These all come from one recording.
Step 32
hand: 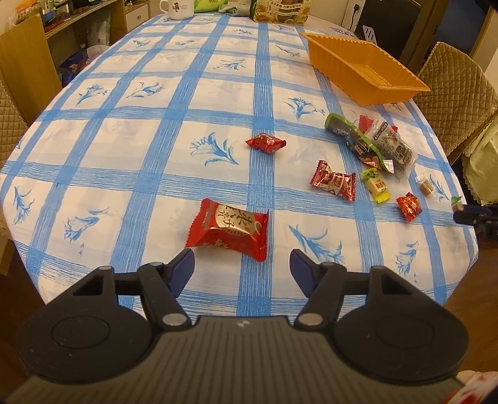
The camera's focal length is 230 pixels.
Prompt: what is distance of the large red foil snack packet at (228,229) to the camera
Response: 18.3 cm.

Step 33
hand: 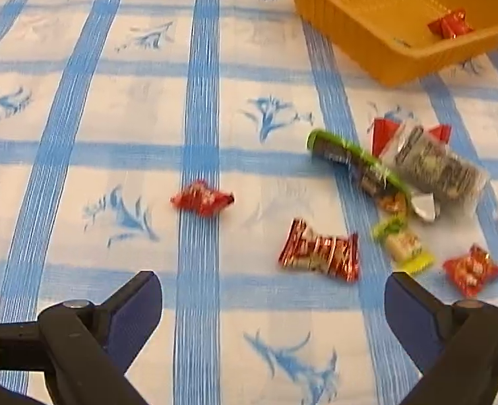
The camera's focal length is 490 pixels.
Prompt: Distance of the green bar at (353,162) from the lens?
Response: 37.1 cm.

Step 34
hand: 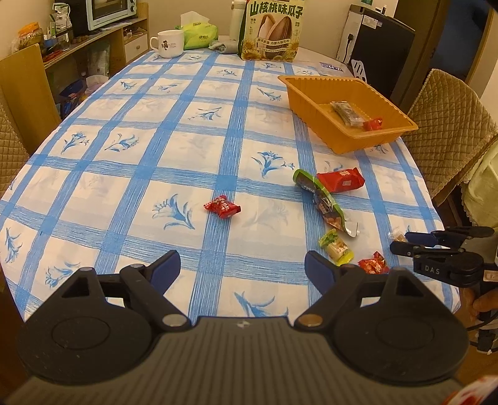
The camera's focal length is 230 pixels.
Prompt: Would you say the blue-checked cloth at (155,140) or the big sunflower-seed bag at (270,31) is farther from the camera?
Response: The big sunflower-seed bag.

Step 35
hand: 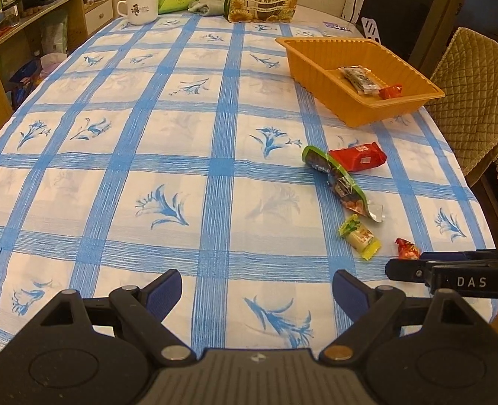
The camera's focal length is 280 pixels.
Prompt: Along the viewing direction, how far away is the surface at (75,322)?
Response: 6.6 cm.

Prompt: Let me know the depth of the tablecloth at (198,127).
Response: 34.7 cm.

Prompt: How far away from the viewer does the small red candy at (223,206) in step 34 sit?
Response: 27.0 cm.

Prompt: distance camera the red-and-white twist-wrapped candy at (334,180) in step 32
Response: 24.2 cm.

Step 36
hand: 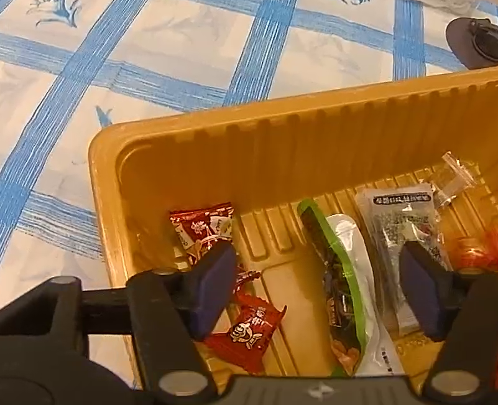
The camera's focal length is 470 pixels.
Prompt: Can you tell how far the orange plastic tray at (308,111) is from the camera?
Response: 23.2 cm.

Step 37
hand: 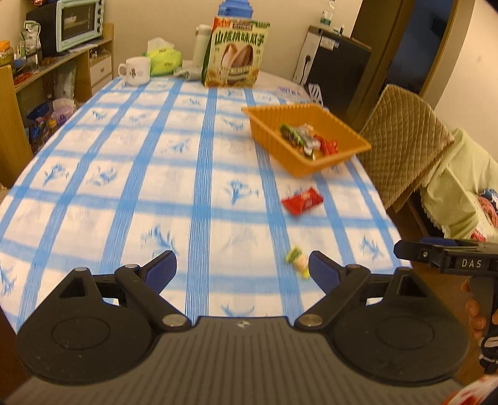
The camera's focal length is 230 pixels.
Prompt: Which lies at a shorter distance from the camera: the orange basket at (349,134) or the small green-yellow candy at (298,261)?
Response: The small green-yellow candy.

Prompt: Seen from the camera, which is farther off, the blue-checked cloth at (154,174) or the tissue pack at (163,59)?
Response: The tissue pack.

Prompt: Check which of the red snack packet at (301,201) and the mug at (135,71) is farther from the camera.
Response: The mug.

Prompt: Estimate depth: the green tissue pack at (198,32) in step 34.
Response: 65.7 cm.

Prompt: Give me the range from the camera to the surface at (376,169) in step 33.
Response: 36.3 cm.

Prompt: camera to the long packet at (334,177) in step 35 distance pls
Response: 29.1 cm.

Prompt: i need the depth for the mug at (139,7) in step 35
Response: 53.1 cm.

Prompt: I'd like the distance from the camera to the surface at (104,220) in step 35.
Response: 25.3 cm.

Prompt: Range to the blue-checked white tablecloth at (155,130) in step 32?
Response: 27.4 cm.

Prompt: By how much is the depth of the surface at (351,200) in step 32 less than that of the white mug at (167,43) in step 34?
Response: 32.6 cm.

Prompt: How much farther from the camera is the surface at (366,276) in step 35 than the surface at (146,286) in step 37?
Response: 17.5 cm.

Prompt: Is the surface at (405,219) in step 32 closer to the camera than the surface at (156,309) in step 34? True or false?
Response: False.

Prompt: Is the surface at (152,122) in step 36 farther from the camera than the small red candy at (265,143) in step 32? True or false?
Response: False.

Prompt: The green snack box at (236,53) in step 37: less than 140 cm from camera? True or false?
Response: True.

